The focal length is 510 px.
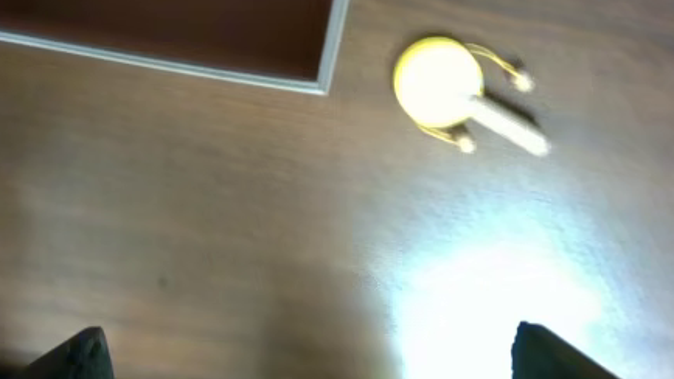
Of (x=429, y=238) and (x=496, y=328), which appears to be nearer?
(x=429, y=238)

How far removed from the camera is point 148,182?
13.31 inches

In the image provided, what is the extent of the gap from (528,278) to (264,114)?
225mm

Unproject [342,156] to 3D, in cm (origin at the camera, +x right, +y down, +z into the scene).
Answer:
(0.3, -2.3, 33.9)

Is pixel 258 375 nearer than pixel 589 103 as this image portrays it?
No

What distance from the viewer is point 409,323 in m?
0.389

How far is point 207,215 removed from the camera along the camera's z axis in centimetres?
34.9

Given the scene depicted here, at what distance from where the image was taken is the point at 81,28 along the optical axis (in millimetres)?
296

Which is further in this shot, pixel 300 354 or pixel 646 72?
pixel 300 354

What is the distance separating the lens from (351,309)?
38.2 centimetres

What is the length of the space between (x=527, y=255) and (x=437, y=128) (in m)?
0.118

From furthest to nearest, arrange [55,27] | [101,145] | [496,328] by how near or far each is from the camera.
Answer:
[496,328] > [101,145] > [55,27]

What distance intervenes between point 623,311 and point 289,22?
1.056 feet

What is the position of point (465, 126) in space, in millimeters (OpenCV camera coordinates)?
(83, -42, 337)

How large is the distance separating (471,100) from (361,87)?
0.232 feet

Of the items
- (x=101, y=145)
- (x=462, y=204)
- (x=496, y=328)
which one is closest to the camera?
(x=101, y=145)

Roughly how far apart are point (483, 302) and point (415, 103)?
6.37 inches

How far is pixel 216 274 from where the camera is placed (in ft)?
1.201

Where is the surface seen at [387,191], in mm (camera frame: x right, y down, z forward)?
(34, 1, 350)

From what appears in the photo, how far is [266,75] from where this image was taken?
230mm

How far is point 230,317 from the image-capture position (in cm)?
38.0

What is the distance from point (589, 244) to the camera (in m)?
0.373

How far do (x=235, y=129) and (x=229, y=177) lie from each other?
0.034 metres
